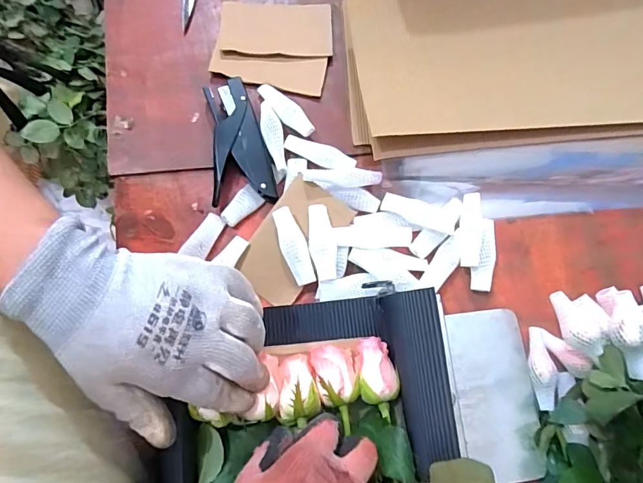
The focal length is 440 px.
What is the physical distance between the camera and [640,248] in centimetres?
54.1

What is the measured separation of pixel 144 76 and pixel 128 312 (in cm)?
40.2

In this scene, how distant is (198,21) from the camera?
0.563 m

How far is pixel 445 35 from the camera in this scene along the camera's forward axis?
53.8 centimetres

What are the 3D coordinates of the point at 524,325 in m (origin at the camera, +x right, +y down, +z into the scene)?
(0.232, 0.096, 0.500)

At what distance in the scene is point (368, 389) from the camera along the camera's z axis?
32.1 centimetres

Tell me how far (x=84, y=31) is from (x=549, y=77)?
2.974 ft

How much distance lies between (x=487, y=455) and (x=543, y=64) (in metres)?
0.475

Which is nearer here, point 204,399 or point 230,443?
point 204,399

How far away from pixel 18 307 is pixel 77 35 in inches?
35.18

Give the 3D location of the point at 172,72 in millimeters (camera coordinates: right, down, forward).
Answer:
(-186, -211, 546)

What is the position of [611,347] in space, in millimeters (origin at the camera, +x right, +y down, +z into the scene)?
(278, 101, 419)

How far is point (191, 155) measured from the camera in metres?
0.513

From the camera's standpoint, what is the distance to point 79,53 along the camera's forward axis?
0.897 meters

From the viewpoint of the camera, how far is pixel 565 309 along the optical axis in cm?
43.5

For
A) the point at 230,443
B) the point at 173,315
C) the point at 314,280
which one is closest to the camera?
the point at 173,315

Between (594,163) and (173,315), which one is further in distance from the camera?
(594,163)

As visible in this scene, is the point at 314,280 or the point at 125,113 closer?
the point at 314,280

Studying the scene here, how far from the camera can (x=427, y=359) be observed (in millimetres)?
303

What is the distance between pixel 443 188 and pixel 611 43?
30.1 cm

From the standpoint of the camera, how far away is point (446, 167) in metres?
0.505

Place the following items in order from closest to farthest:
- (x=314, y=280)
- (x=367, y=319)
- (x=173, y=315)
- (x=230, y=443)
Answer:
1. (x=173, y=315)
2. (x=230, y=443)
3. (x=367, y=319)
4. (x=314, y=280)

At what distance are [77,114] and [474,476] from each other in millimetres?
933
